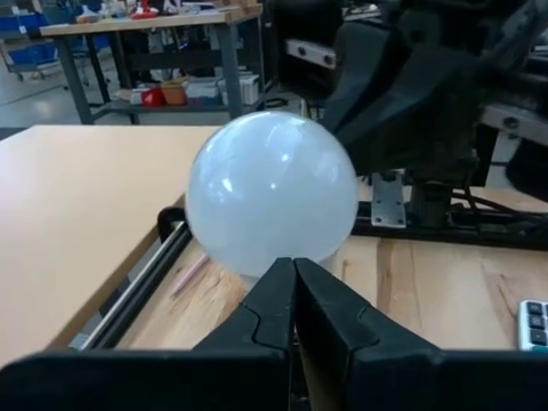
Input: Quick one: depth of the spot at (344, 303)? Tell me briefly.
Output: The spot at (344, 303) lies at roughly 2.9 in from the camera.
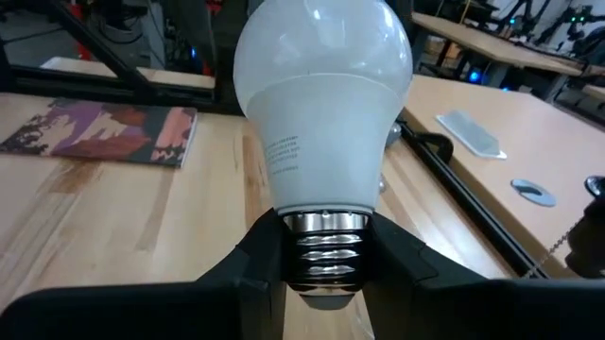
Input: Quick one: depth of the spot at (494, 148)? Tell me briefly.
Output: The spot at (494, 148) lies at roughly 24.7 in from the camera.
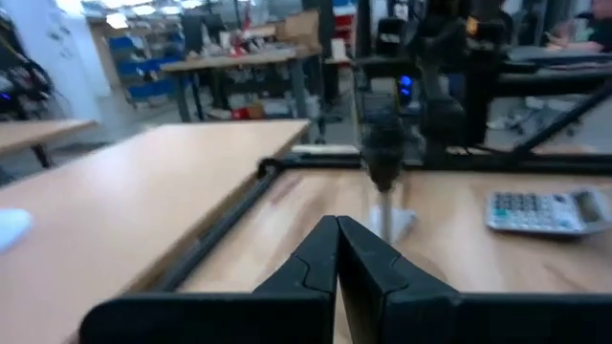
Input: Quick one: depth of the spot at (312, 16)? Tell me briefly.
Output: The spot at (312, 16) lies at roughly 99.3 in from the camera.
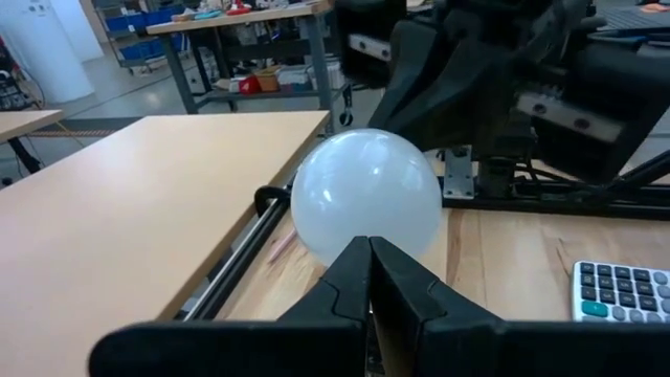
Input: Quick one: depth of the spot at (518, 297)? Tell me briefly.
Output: The spot at (518, 297) lies at roughly 15.6 in from the camera.
